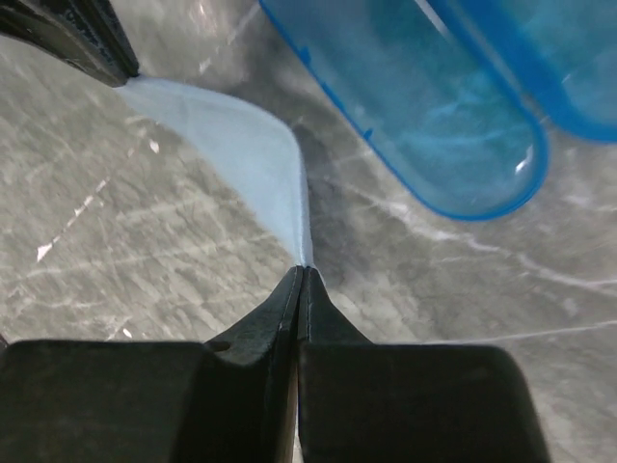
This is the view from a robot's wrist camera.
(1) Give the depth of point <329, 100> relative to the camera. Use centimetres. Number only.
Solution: 18.0
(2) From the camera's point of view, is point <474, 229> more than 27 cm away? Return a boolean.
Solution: false
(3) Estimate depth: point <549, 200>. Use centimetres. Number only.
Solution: 16.3
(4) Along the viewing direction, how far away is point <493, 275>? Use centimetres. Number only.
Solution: 18.0
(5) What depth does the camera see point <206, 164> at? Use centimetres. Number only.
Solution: 21.1
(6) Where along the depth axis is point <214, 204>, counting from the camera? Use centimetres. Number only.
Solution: 21.8
